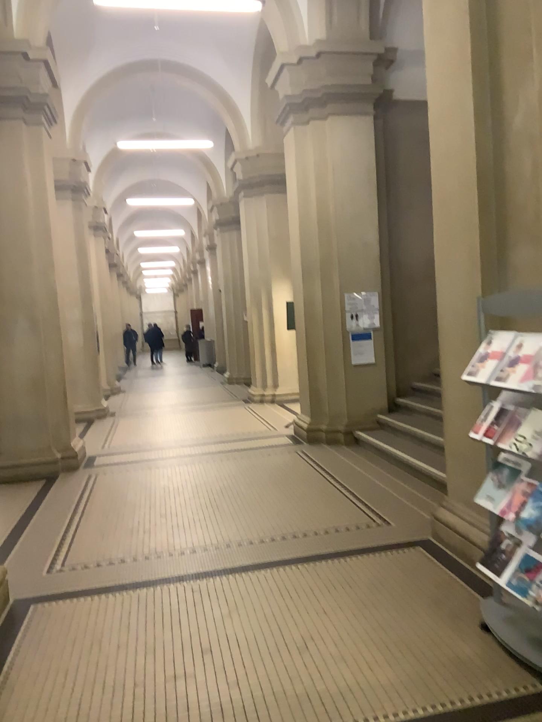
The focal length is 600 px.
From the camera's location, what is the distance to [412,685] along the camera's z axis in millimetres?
2465

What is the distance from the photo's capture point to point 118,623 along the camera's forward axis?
312 cm

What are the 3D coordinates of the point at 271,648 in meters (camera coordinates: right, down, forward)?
(0.01, 1.39, 2.81)

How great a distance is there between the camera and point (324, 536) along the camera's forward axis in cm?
417

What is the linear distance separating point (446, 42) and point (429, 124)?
438mm

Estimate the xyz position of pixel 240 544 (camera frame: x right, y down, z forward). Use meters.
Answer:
(-0.21, 1.32, 4.11)

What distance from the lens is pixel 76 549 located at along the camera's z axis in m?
4.16

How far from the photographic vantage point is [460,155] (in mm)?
3498

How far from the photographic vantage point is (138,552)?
4062 millimetres

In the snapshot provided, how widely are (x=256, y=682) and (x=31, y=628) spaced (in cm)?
129

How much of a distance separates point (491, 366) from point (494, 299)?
0.40 m

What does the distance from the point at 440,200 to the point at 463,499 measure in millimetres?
1883

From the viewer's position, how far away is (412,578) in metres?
3.44

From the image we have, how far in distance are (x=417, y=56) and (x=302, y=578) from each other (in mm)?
3360

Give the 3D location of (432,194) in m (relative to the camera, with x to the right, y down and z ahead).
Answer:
(1.01, -0.99, 3.73)

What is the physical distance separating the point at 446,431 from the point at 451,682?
1772mm

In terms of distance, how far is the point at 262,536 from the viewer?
13.9 ft

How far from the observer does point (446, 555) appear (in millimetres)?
3723
